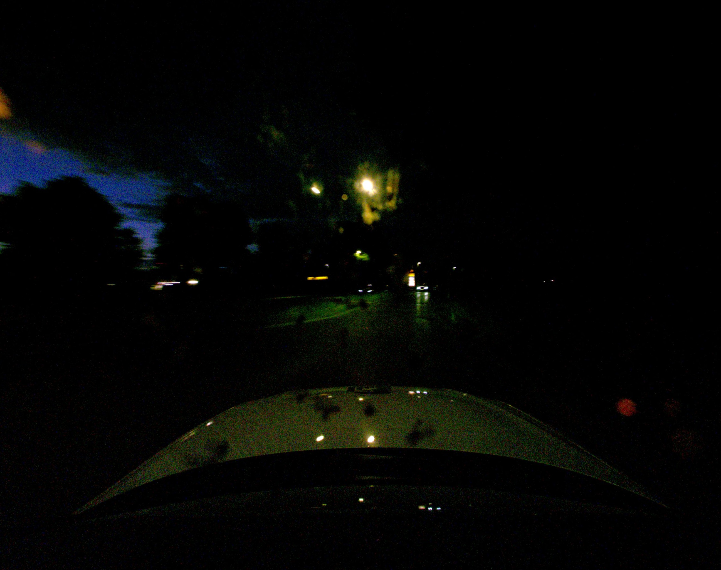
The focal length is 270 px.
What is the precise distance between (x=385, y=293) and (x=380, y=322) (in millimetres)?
15834

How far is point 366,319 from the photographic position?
36.6ft

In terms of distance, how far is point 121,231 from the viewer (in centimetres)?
2603

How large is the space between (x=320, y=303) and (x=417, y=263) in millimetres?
66720

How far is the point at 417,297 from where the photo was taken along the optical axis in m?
26.7

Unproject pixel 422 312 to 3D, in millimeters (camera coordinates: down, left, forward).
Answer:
(1482, -2985, 14076)

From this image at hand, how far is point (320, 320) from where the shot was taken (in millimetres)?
10406

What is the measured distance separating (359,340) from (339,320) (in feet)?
12.7

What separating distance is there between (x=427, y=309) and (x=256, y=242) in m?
33.4

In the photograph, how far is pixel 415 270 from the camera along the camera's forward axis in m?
76.6

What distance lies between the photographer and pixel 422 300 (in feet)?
75.9

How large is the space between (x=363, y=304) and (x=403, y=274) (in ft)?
175

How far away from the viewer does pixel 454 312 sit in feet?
34.0

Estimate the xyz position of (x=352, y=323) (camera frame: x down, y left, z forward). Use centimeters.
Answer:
(145, 50, 988)

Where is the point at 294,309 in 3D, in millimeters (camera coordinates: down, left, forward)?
(1060, 2933, 11089)

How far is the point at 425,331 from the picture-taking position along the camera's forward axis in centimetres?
856

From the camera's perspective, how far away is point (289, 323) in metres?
9.65
